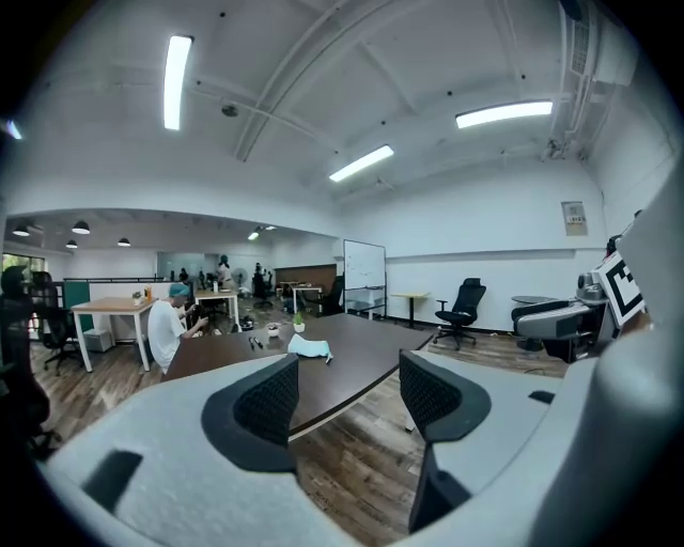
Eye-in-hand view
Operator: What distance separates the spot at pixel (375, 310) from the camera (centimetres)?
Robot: 381.0
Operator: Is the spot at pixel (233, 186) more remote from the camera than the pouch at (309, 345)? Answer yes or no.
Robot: Yes.
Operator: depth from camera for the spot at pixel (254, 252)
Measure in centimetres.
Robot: 539.4
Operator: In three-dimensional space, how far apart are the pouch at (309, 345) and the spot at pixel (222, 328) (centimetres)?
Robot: 317.3
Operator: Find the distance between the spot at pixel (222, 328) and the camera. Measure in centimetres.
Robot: 269.5
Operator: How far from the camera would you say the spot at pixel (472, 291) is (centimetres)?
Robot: 230.4
